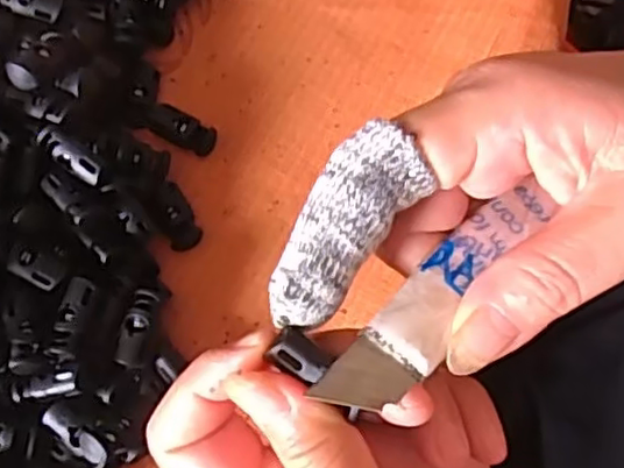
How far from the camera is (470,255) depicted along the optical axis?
196 mm

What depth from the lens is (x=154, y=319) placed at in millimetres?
264

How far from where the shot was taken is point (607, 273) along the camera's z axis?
6.81 inches

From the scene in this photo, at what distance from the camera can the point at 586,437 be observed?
326 millimetres

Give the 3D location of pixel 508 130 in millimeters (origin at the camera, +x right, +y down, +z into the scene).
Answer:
(47, -25, 177)

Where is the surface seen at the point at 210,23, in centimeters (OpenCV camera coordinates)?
(-4.5, -9.3, 33.2)

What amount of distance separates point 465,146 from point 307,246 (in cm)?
4.5

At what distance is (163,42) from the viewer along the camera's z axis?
0.33 metres

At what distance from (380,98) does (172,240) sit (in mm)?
107

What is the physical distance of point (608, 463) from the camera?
0.32 m

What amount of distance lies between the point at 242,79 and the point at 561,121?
0.17 metres

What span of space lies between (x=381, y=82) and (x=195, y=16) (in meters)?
0.09

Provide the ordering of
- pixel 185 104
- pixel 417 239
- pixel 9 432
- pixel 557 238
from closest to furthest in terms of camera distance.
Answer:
pixel 557 238
pixel 417 239
pixel 9 432
pixel 185 104

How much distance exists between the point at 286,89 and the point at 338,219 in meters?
0.16

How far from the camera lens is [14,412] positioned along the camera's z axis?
0.25 metres

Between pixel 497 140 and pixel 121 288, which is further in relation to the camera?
pixel 121 288

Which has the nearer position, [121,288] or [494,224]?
[494,224]

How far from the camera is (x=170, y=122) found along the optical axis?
0.31 m

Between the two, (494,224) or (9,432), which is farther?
(9,432)

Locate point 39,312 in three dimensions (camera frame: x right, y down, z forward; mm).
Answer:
(-94, 27, 256)

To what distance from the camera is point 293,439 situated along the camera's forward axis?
6.97 inches

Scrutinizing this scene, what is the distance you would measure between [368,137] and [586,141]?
5.2cm

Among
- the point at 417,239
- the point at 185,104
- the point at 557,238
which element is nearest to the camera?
the point at 557,238
